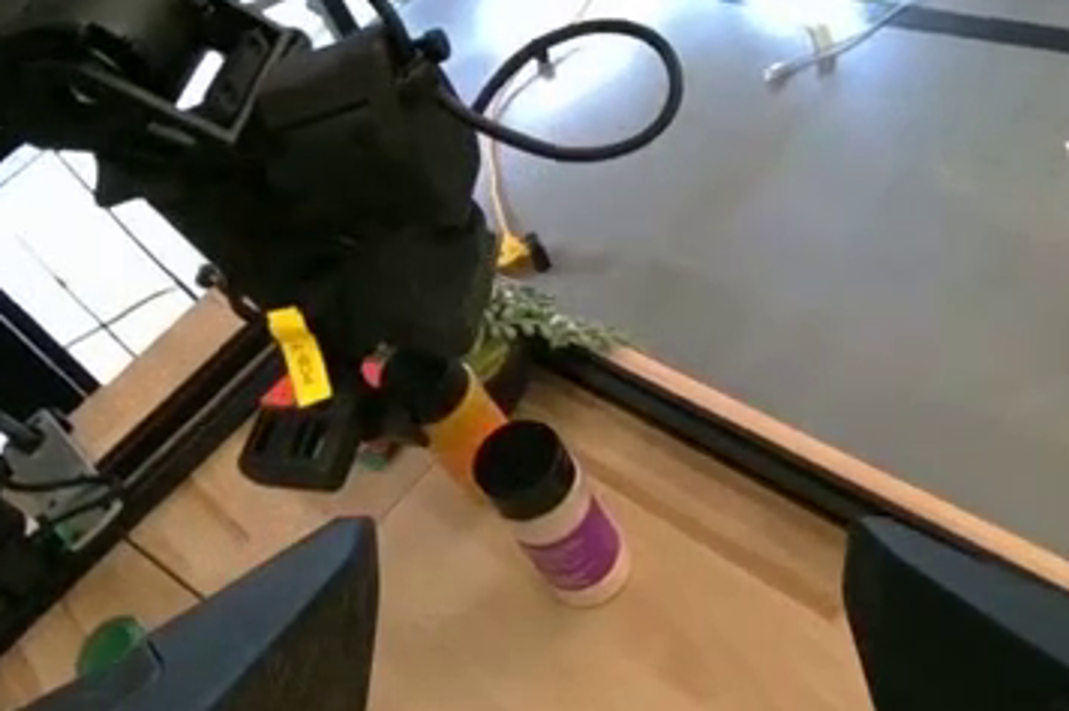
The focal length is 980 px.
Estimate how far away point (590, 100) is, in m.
2.37
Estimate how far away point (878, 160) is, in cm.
185.1
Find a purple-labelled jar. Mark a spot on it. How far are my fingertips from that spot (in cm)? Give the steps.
Where the fingertips would meet: pixel (618, 558), depth ≈ 10.9 cm
Purple-labelled jar: pixel (529, 478), depth ≈ 47.1 cm
Forward = object depth − fingertip depth = 47.1 − 10.9 = 36.2 cm
Right of the fingertips ≈ -0.7 cm
Down from the fingertips ≈ 2.3 cm
Total distance = √(forward² + right² + down²) = √(36.2² + (-0.7)² + 2.3²) = 36.3 cm
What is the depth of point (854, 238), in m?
1.75
